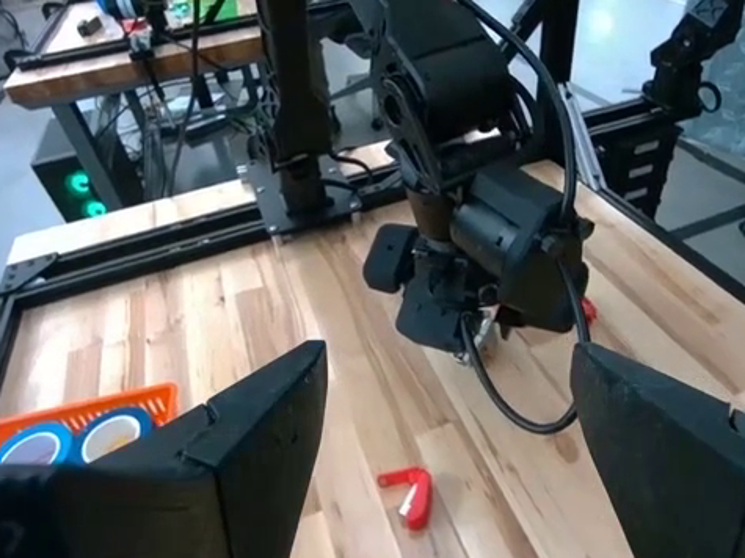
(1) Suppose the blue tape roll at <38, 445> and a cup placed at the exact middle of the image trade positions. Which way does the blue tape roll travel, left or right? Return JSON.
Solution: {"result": "right"}
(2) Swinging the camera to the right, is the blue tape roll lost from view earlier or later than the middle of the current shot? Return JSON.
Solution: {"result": "earlier"}
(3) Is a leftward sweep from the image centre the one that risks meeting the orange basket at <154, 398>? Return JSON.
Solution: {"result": "yes"}
